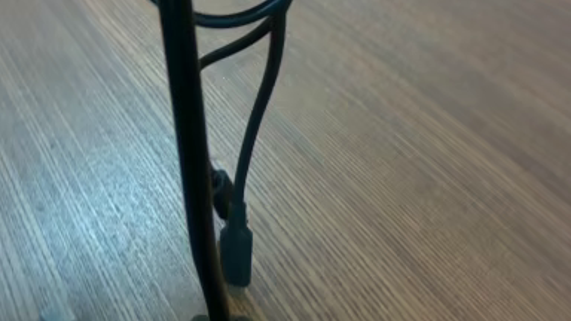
Question: How far from the camera would you say the spot at pixel x=213, y=2 is in centimeters?
Answer: 34.6 cm

Question: Work out how far the spot at pixel x=110, y=176 is from the camera's viewpoint. Answer in centimeters.
Answer: 22.2 cm

Question: What is the Euclidean distance between the spot at pixel x=414, y=5 and the spot at pixel x=110, y=176 in centimeters?
Answer: 27.9 cm

Question: Is the spot at pixel x=451, y=66 or the spot at pixel x=58, y=293 the nearer one?
Answer: the spot at pixel x=58, y=293

Question: Is it the spot at pixel x=58, y=116 or the spot at pixel x=21, y=268 that's farther from the camera?
Answer: the spot at pixel x=58, y=116

